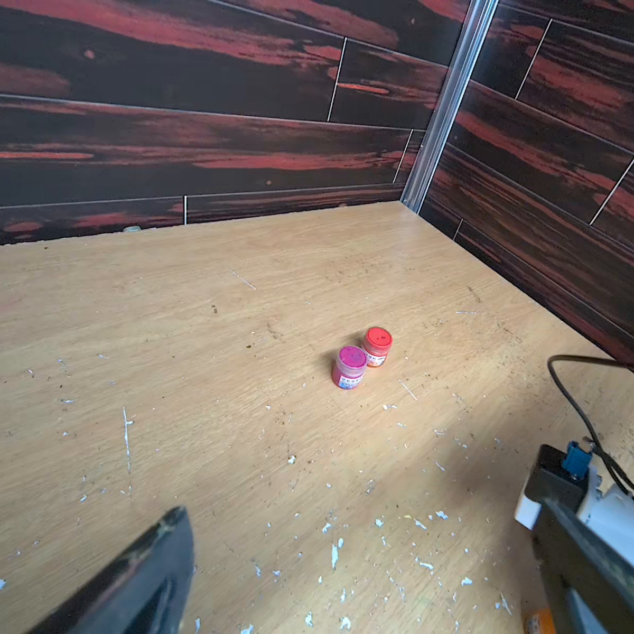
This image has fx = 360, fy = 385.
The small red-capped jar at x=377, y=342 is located thirty-one centimetres from the end effector's fingertips.
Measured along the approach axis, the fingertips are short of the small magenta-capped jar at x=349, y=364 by twenty-five centimetres.
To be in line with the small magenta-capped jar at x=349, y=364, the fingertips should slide one centimetre to the left.
